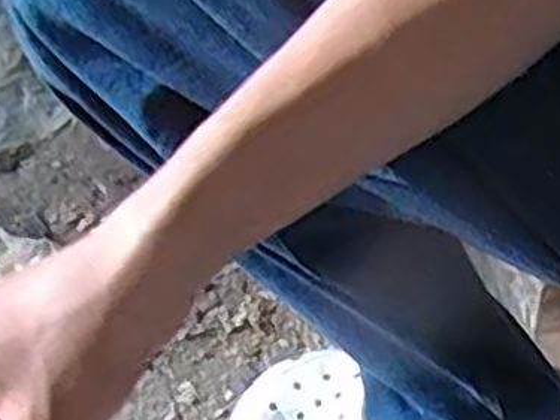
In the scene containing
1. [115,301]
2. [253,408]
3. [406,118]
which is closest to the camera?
[115,301]

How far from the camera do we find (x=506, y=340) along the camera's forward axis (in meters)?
0.632

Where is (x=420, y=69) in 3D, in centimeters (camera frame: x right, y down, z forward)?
(5.4, -5.4, 35.4)

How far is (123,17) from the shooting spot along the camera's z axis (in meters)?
0.406

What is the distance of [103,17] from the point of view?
1.338ft

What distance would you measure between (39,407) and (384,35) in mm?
180

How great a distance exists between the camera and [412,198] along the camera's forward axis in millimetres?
415

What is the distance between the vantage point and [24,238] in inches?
32.25

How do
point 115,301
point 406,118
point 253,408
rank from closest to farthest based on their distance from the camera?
1. point 115,301
2. point 406,118
3. point 253,408

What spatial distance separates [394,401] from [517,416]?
0.090m

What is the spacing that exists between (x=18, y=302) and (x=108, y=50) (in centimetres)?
12.8

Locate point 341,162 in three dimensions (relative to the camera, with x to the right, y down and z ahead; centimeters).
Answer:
(2.4, -1.9, 36.0)

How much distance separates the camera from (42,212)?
83.7 centimetres

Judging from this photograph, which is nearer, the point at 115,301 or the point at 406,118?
the point at 115,301

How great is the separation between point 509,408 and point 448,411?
52 mm

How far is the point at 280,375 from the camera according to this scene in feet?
2.369

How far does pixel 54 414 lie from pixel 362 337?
299 millimetres

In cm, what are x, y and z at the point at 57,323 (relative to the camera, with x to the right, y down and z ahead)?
(-7.5, 3.9, 32.3)

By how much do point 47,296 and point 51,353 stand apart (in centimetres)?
2.4

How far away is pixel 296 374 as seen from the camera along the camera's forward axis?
719mm

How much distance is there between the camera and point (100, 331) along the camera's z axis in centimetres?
32.5

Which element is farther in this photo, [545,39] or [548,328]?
[548,328]

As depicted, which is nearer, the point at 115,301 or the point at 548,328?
the point at 115,301
